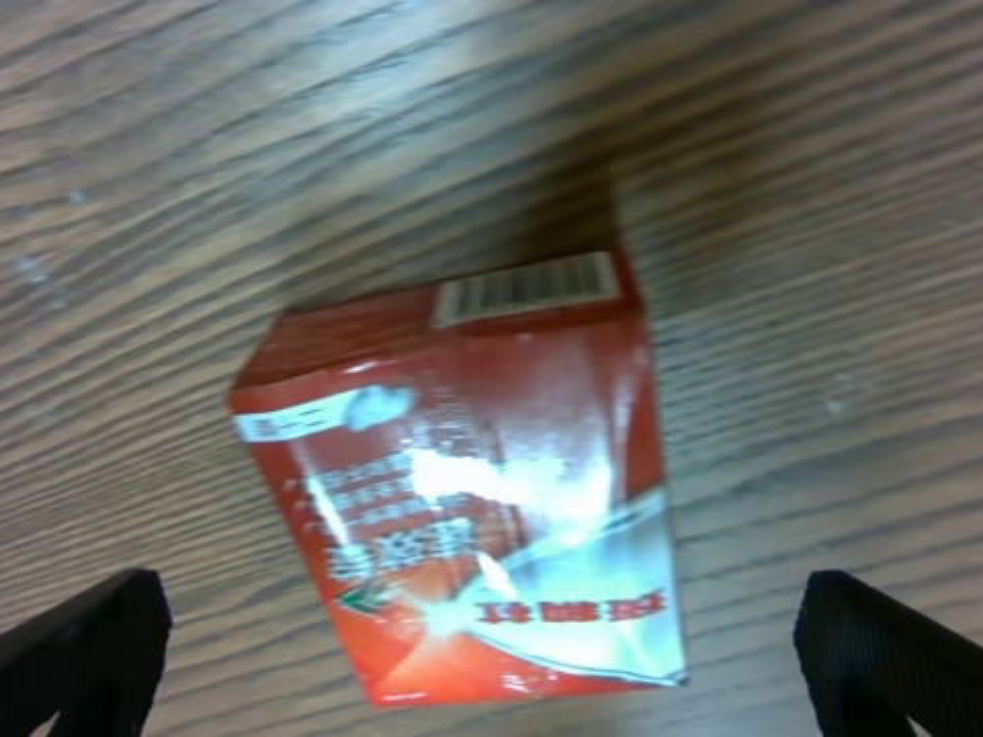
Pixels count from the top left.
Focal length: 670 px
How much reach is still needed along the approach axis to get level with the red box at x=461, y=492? 0.026m
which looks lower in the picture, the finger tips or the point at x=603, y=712 the point at x=603, y=712
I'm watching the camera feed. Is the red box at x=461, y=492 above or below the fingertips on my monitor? above
